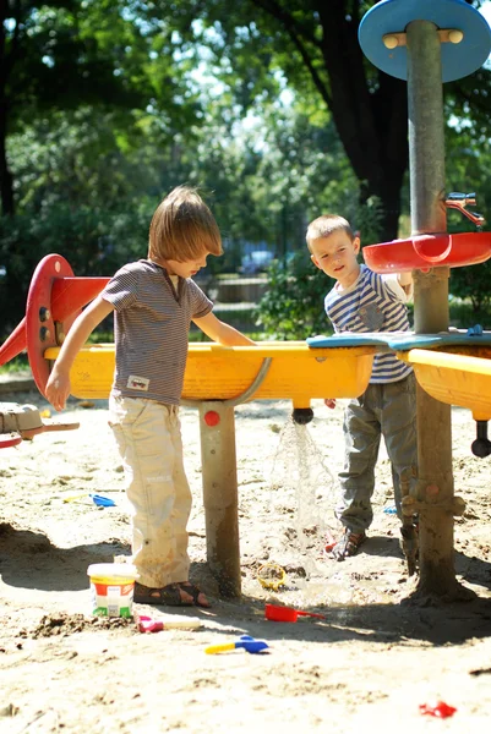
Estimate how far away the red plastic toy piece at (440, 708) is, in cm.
188.7
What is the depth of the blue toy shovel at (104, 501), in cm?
413.7
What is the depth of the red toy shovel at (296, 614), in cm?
281.1
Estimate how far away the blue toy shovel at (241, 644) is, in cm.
236.3
